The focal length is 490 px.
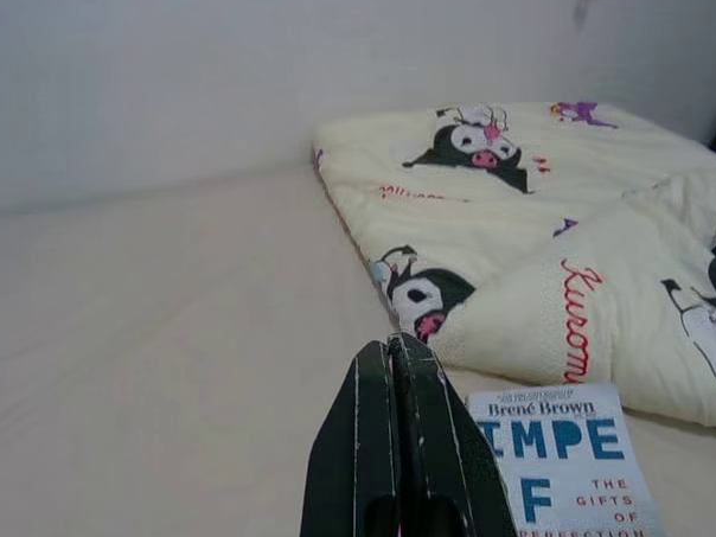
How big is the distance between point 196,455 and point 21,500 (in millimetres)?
161

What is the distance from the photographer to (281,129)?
0.890 metres

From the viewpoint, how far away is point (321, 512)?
0.066 meters

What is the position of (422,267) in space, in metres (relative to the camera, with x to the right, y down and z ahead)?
(0.082, -0.001, 0.617)

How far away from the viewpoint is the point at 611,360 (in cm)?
49.8

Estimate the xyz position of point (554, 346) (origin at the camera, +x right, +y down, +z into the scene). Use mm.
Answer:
(207, 83, 509)

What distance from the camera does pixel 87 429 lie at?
1.673ft

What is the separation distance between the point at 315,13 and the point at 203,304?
0.516 meters

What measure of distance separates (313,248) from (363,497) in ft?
2.233

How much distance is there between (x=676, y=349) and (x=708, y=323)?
48 mm

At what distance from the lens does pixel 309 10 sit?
0.800 meters

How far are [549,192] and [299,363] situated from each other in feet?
1.591

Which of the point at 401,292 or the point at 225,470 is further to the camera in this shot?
the point at 401,292

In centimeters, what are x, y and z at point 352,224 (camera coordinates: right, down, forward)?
(-0.8, -6.7, 74.0)

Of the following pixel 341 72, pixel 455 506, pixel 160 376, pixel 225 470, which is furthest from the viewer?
pixel 341 72

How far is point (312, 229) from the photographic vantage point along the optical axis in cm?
77.7

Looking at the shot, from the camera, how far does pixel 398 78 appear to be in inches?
35.64

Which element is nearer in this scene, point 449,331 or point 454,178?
point 449,331

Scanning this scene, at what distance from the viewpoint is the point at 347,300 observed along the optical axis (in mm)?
652

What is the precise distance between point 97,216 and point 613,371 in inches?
31.20

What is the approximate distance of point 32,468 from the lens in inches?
18.76

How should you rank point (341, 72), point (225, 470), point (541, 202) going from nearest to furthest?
point (225, 470) → point (541, 202) → point (341, 72)

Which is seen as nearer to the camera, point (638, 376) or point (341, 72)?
point (638, 376)
